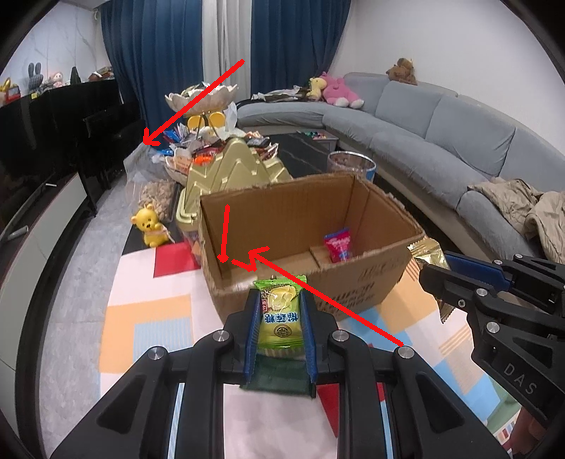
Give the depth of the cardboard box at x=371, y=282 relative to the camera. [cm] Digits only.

23

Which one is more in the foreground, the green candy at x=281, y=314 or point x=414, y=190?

green candy at x=281, y=314

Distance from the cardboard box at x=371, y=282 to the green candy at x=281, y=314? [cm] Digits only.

16

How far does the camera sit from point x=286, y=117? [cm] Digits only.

167

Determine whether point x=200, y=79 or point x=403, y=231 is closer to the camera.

point x=403, y=231

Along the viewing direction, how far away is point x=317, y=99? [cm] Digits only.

204

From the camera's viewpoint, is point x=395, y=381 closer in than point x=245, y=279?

Yep.

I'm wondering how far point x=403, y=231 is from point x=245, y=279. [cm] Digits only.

24

